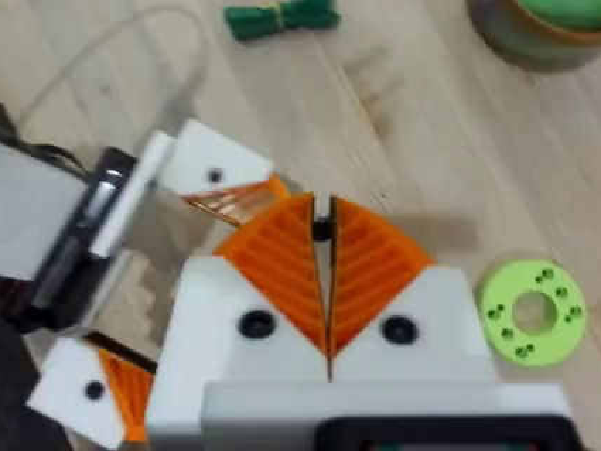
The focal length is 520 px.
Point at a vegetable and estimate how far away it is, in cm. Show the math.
Pixel: (280, 10)
Opposite edges: (226, 22), (334, 6)
Size in pixels = sqrt((334 - 226)**2 + (22 - 6)**2) = 109 px
Real size ~ 9.4 cm
Distance from the camera = focal length * real size / size in pixels = 520 * 9.4 / 109 = 44.8 cm
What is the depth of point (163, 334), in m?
0.454
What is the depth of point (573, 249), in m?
0.457
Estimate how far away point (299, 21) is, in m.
0.452
